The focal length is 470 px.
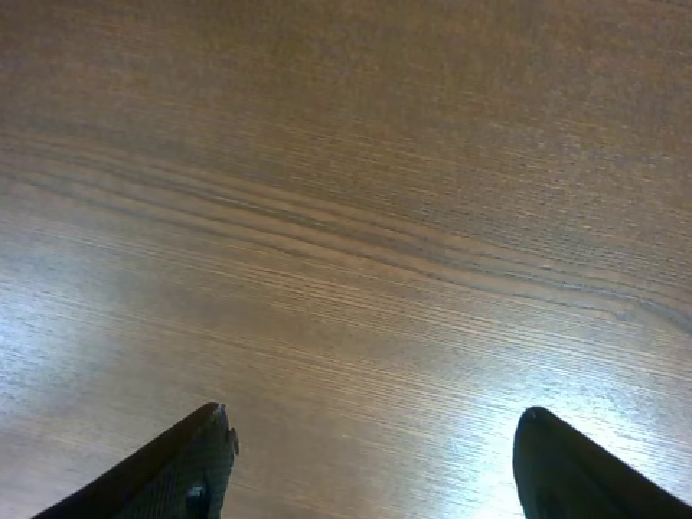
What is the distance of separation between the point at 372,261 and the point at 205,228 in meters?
0.11

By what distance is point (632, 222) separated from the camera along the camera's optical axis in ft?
0.85

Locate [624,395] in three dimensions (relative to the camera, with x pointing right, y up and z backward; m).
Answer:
(0.172, -0.084, -0.278)

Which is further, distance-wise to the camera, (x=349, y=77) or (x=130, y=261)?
(x=130, y=261)

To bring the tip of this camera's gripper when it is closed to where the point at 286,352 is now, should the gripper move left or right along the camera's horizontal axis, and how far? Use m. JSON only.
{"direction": "left", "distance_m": 0.043}

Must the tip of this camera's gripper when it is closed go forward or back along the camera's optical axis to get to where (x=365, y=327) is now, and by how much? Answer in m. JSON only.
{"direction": "forward", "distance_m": 0.198}

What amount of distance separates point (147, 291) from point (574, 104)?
282 millimetres

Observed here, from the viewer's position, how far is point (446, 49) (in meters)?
0.26

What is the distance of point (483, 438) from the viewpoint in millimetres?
296

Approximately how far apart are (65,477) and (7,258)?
6.38 inches

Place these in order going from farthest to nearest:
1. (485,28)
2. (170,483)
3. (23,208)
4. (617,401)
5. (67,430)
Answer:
(67,430) → (23,208) → (617,401) → (485,28) → (170,483)

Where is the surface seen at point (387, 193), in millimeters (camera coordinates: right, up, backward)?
(25, 39, -275)

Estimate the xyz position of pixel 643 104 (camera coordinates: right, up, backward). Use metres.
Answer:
(0.165, 0.086, -0.247)

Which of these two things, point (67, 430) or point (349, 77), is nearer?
point (349, 77)

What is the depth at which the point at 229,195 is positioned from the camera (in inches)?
11.37

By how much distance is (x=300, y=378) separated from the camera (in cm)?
30.5

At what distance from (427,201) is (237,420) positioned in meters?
0.19

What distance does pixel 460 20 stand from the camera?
0.828 ft

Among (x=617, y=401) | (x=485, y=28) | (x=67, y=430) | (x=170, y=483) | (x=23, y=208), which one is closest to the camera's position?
(x=170, y=483)

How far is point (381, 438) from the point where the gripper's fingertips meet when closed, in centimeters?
22.7

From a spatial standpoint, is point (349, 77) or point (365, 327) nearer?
point (349, 77)

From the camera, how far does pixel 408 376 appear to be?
0.967ft

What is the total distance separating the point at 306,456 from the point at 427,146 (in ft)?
0.71

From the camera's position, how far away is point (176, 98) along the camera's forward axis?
282mm

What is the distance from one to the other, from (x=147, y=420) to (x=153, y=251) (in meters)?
0.12

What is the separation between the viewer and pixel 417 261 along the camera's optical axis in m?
0.28

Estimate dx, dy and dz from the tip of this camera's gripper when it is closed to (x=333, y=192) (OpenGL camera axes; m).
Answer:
(-0.012, 0.074, -0.185)
